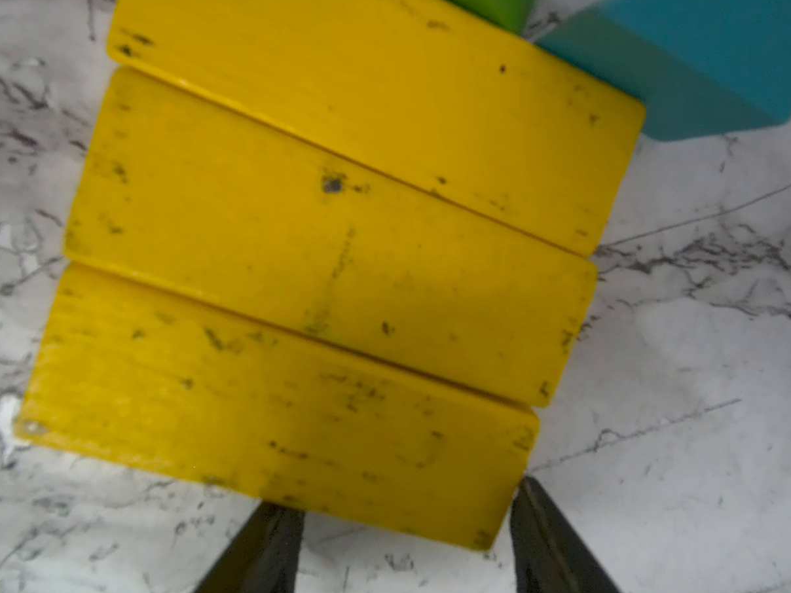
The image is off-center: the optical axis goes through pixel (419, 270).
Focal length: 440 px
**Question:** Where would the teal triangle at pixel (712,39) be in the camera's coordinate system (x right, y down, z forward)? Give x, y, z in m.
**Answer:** (0.046, -0.032, 0.068)

